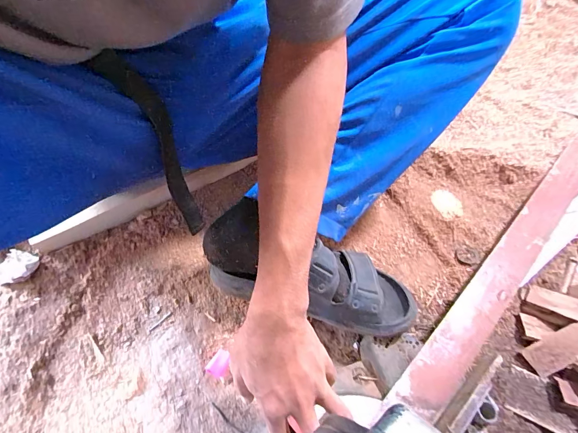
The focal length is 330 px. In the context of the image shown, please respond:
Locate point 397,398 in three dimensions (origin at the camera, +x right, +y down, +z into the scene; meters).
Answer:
(0.119, 0.204, 0.383)

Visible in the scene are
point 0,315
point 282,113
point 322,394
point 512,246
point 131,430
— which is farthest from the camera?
point 512,246

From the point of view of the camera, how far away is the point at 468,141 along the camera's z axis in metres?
0.683

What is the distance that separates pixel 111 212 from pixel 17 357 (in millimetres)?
221

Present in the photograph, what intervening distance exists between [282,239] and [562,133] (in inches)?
29.68

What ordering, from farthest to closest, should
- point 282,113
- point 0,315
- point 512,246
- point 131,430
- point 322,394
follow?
point 512,246 > point 0,315 > point 131,430 > point 322,394 > point 282,113

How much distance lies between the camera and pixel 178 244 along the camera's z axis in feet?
1.673

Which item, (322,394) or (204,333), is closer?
(322,394)

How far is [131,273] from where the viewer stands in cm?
47.9

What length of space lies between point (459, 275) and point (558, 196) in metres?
0.263

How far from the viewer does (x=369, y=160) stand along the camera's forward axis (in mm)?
423

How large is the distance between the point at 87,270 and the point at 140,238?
86 mm

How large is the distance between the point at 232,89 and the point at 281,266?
9.24 inches

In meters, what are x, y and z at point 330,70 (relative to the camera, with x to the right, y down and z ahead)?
(0.033, -0.122, 0.279)

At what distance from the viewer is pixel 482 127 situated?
71.4cm

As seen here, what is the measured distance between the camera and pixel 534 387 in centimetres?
45.4

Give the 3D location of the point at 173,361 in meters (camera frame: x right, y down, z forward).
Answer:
(-0.154, 0.192, 0.428)

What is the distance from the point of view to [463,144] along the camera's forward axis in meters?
0.681

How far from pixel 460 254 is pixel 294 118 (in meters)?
0.406

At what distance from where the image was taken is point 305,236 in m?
0.297

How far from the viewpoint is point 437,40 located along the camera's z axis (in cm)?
40.2

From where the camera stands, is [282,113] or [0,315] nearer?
[282,113]
